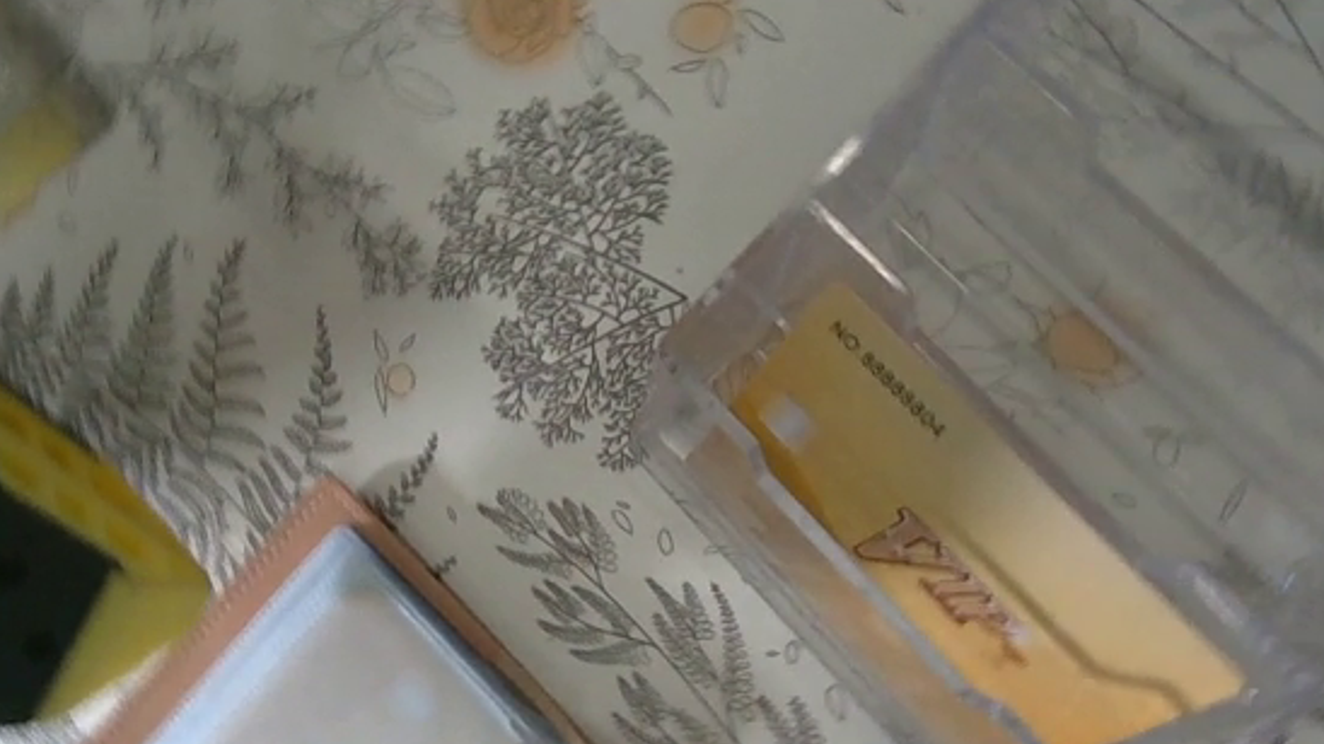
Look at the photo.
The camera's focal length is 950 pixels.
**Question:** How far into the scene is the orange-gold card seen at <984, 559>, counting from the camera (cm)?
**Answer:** Around 15.0 cm.

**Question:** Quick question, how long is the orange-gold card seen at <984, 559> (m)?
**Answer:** Around 0.084 m.

